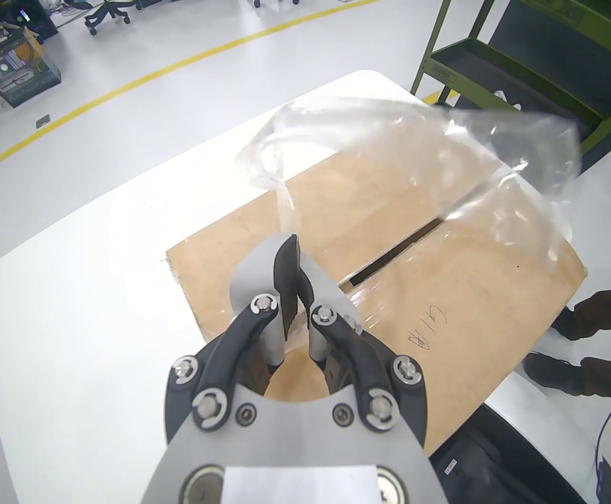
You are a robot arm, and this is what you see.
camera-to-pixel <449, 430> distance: 141 mm
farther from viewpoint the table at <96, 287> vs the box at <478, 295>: the table
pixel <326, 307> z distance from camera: 93 mm
